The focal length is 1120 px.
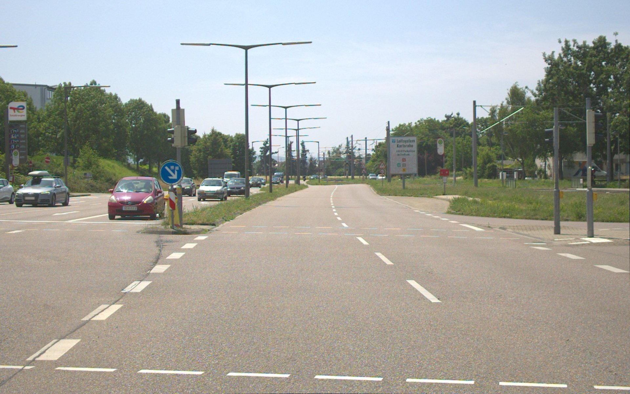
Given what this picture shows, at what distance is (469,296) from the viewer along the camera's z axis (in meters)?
14.4

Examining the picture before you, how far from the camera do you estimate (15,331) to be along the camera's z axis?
11097mm

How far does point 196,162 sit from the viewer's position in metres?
30.4

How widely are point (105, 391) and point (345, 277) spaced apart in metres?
9.39

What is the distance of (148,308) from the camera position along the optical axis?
1307 cm

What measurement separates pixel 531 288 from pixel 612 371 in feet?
22.8

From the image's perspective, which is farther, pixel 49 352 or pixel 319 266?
pixel 319 266

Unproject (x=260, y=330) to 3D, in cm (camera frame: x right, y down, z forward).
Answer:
(-52, 135, 1114)

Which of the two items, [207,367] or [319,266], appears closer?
[207,367]

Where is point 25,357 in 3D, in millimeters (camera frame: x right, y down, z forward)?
(-2430, 1379, 9492)

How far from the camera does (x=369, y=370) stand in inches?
351

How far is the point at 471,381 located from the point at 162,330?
3.84 meters

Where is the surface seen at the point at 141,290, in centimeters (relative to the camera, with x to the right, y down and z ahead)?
(-230, 130, 1505)

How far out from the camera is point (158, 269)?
18.6 metres

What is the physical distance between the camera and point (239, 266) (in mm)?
19225

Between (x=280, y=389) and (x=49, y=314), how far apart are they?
16.7 ft

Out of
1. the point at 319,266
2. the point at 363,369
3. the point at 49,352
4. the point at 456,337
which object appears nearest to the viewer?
the point at 363,369

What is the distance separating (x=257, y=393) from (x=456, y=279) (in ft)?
31.3

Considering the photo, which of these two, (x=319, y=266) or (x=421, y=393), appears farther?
(x=319, y=266)

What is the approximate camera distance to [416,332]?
11045 mm

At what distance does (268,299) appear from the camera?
13960 millimetres

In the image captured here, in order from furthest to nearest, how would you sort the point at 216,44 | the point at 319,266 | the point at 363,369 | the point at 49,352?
the point at 216,44 > the point at 319,266 > the point at 49,352 > the point at 363,369

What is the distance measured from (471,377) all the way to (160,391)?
2387mm
